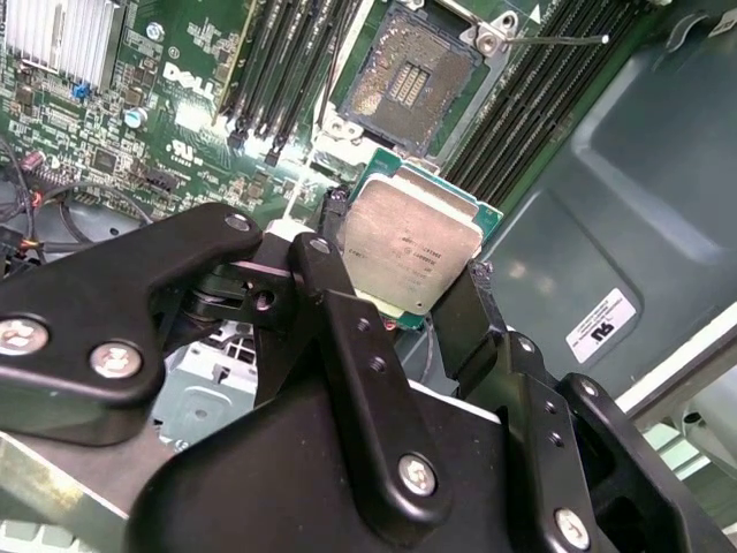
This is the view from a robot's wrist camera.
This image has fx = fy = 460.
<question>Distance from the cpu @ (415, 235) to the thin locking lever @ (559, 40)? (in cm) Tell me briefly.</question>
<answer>~10.3 centimeters</answer>
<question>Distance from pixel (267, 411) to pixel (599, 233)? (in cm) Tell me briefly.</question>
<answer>~17.9 centimeters</answer>
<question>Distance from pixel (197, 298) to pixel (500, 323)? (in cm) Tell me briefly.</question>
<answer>~8.4 centimeters</answer>
